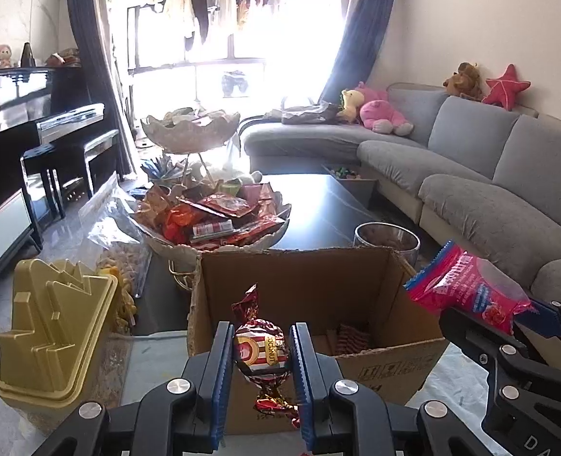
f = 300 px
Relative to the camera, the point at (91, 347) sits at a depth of 0.245 metres.
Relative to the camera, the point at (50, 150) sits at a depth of 1.542 metres.
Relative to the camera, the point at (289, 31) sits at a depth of 3.095 metres.
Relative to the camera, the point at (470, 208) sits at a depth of 0.964 metres.
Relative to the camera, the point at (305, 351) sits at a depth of 0.095 metres.
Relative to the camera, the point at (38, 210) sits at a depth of 1.565 metres.
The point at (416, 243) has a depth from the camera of 0.398 metres.
